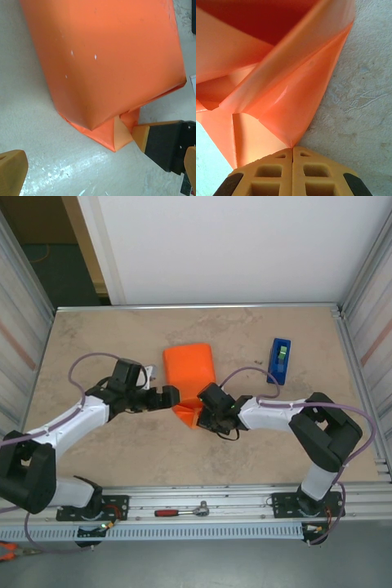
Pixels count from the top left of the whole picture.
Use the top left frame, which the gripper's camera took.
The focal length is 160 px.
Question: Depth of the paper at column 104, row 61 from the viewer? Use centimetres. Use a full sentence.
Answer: The distance between the lens and the paper at column 104, row 61 is 12.5 centimetres.

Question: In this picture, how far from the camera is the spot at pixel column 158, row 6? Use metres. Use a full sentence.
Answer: From the viewpoint of this photo, the spot at pixel column 158, row 6 is 0.159 metres away.

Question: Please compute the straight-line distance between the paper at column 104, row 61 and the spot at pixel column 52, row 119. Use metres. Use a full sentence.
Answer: Measured in 3D, the distance from the paper at column 104, row 61 to the spot at pixel column 52, row 119 is 0.092 metres.

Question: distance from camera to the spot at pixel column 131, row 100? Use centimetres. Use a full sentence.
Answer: From the viewpoint of this photo, the spot at pixel column 131, row 100 is 14.0 centimetres away.

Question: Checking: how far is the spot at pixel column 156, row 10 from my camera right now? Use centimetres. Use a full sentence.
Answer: The spot at pixel column 156, row 10 is at a depth of 15.7 centimetres.

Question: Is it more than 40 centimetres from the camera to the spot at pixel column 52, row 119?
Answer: no

